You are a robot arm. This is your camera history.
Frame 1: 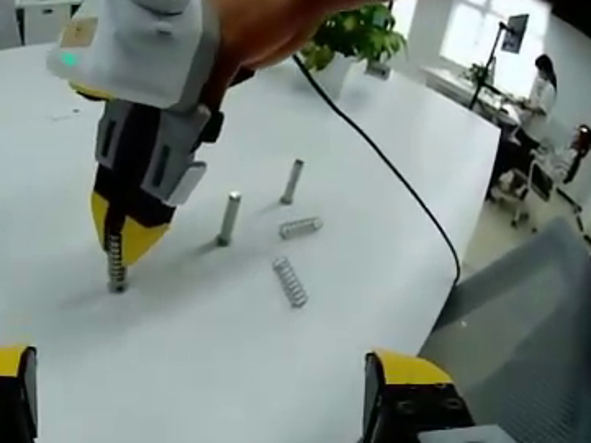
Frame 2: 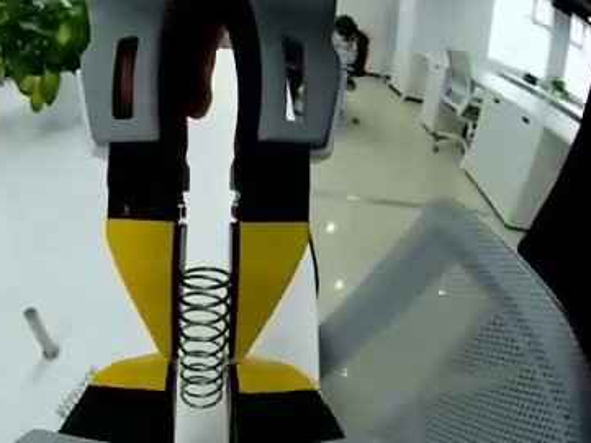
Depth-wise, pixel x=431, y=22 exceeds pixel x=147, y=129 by 388.5 cm.
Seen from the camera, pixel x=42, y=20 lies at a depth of 43.2 cm.
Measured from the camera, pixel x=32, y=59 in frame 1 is 62.4 cm away.
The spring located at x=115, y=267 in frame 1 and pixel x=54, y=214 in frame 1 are 12.3 cm apart.
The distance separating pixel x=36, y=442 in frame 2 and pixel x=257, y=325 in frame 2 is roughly 7.1 cm.
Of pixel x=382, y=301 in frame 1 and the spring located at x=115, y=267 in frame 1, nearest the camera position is the spring located at x=115, y=267 in frame 1.
